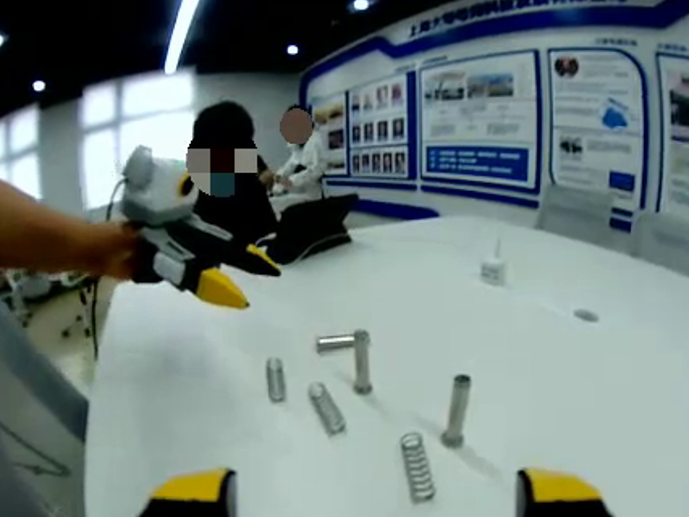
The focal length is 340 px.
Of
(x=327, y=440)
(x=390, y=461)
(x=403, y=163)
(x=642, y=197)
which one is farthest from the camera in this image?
(x=403, y=163)

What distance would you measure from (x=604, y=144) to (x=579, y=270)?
1.594 metres

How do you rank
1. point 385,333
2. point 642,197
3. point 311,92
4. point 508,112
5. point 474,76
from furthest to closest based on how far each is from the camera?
point 311,92
point 474,76
point 508,112
point 642,197
point 385,333

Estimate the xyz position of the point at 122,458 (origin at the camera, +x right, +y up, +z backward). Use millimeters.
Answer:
(-187, -149, -196)

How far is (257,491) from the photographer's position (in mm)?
178

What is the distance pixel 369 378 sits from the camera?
0.278 metres

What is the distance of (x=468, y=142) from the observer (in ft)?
8.041

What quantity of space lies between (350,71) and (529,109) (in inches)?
92.25

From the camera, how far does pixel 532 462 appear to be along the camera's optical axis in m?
0.177

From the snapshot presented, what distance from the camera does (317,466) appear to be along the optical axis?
20.0 cm

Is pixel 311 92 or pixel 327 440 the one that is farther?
pixel 311 92

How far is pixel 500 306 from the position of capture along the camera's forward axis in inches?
17.18

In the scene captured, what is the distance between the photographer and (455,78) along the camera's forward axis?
2410 mm

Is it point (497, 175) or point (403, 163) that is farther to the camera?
point (403, 163)

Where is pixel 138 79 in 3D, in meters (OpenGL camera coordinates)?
(-2.786, 2.517, -3.509)

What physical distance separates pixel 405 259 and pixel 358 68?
3541mm

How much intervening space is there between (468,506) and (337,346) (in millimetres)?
223

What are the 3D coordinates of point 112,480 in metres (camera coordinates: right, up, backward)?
(-0.184, -0.155, -0.171)

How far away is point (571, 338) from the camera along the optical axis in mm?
335

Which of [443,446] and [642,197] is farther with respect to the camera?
[642,197]

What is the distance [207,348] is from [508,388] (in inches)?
12.90

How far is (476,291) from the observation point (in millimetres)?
491

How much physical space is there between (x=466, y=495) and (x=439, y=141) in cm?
289.1
